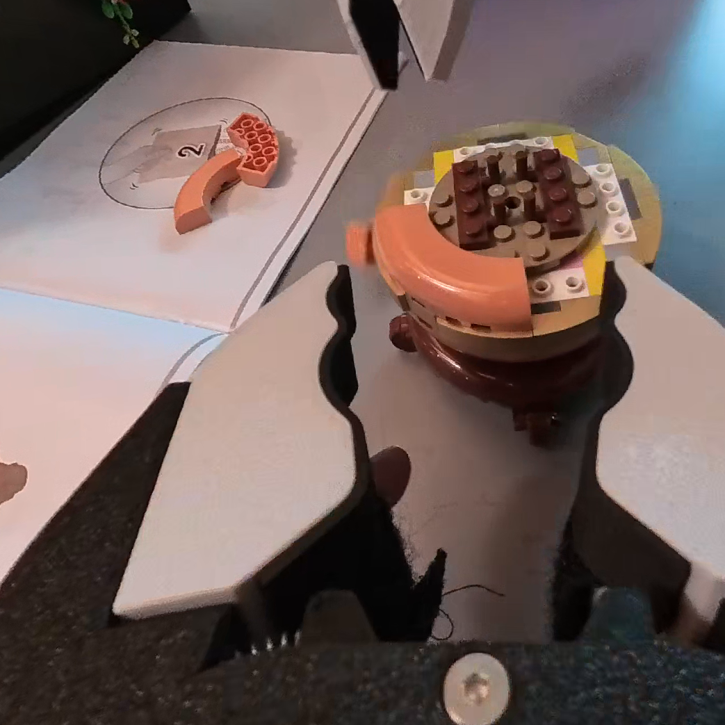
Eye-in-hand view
Straight-line distance, the open instruction booklet @ column 27, row 357 to the round lego pot model @ column 521, row 213: 19.9 centimetres.
The z-distance from the camera to the grey table @ column 605, row 10 is 29.6 centimetres.
Given the round lego pot model @ column 521, row 213 and the open instruction booklet @ column 27, row 357, the farther one from the lens is the open instruction booklet.
The surface at column 671, row 420 is at a depth of 7.5 centimetres.
The surface at column 250, row 220 sits 27.1 centimetres from the camera.
How much farther the surface at column 450, row 206 is than the surface at column 717, row 648 from the camera: 9.3 centimetres.
The estimated depth of the surface at column 424, row 3 from the camera is 13.1 centimetres.
